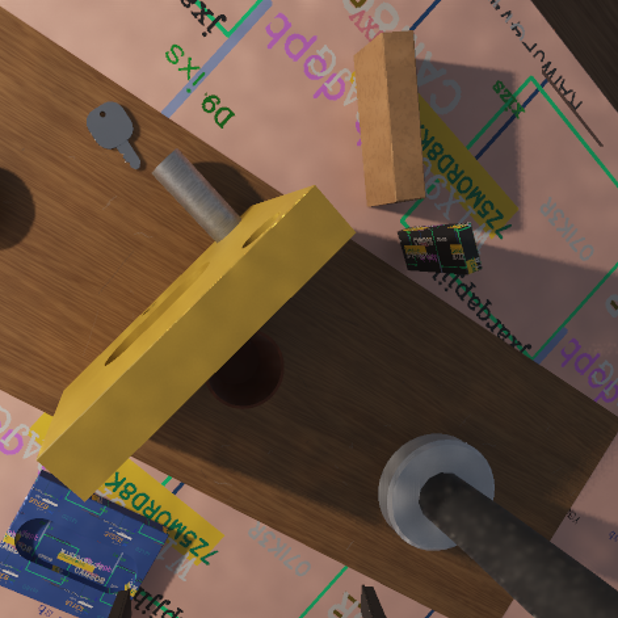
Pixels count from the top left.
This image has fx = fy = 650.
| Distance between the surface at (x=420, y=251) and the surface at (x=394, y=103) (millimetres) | 100 |
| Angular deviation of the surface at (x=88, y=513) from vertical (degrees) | 90 |
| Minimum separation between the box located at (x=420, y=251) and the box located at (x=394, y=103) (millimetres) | 20 |
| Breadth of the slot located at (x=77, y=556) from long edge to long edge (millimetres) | 32 |
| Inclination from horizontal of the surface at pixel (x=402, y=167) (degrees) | 0 |
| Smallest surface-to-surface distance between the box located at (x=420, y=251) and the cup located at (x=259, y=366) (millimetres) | 119 |
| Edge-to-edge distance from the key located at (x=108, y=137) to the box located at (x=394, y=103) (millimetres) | 157 |
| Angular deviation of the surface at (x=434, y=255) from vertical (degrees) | 0 |
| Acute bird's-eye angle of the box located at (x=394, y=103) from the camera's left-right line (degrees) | 83 |
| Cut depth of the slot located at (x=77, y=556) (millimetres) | 9 |
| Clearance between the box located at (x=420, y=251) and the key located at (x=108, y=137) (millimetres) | 191 |
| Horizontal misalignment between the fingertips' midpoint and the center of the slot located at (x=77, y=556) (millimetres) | 138 |
